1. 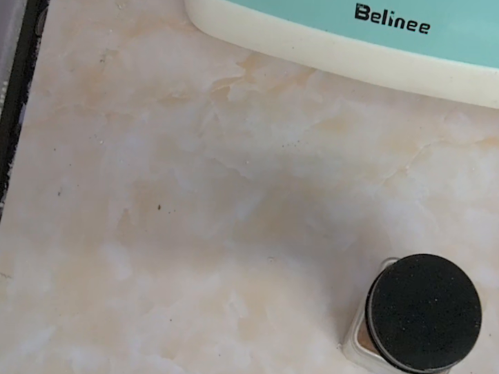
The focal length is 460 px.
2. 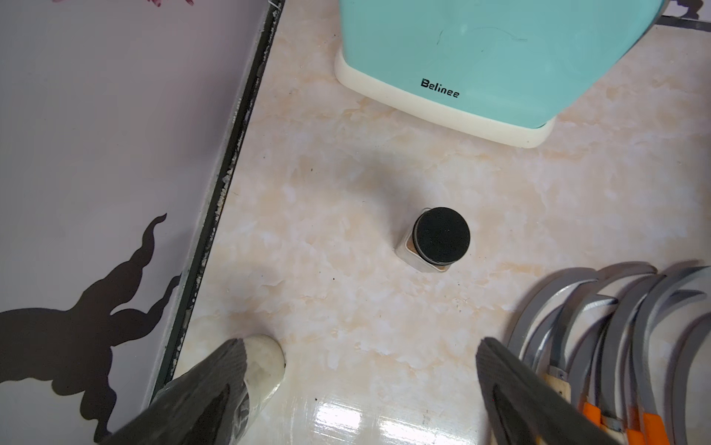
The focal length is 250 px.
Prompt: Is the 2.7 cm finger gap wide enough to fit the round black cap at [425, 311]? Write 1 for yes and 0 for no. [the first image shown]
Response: 0

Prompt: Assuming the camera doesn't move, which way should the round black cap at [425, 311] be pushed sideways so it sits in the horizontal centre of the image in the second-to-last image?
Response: left

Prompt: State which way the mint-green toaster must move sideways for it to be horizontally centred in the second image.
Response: left

